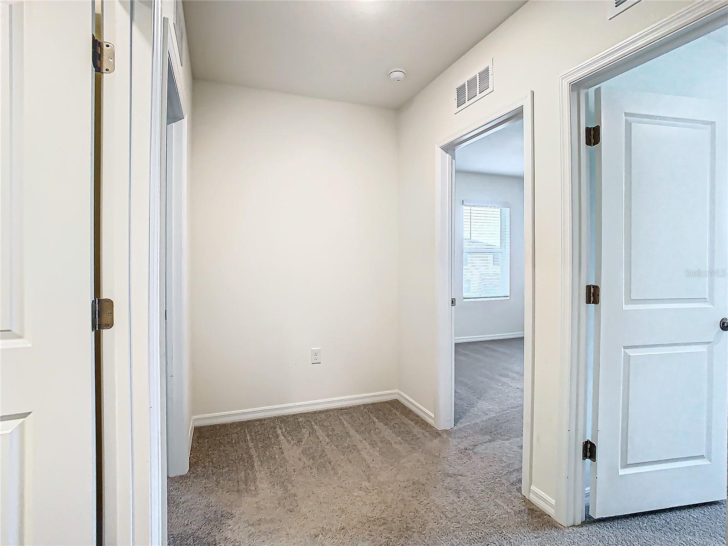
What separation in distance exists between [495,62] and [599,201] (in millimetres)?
1036

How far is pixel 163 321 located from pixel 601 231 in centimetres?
186

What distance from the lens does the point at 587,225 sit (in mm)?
1799

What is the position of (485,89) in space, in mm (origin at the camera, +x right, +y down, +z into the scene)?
(715, -1078, 2354)

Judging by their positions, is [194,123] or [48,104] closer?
[48,104]

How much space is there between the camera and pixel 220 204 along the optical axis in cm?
299

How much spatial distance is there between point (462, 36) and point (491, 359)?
3.83m

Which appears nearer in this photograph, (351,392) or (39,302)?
(39,302)

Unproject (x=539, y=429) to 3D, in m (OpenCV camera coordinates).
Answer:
(0.86, 0.77, 1.96)

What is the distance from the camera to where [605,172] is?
5.89ft

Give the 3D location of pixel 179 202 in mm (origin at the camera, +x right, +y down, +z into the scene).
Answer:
(-1093, -415, 2365)

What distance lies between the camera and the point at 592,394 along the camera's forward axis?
1.85m

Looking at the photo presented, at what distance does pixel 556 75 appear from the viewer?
6.03 ft

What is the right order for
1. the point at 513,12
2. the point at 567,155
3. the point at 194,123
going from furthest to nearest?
the point at 194,123 → the point at 513,12 → the point at 567,155

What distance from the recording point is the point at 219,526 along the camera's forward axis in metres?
1.81

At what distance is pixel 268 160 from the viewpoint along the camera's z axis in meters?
3.13

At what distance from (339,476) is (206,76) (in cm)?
281

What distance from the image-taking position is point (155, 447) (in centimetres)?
125

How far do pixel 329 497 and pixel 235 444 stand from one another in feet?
2.99

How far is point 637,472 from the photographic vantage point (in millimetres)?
1865

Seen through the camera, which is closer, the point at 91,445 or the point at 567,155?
the point at 91,445

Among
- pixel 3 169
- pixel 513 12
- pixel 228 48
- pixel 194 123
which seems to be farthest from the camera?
pixel 194 123

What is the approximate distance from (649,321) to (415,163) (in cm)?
199
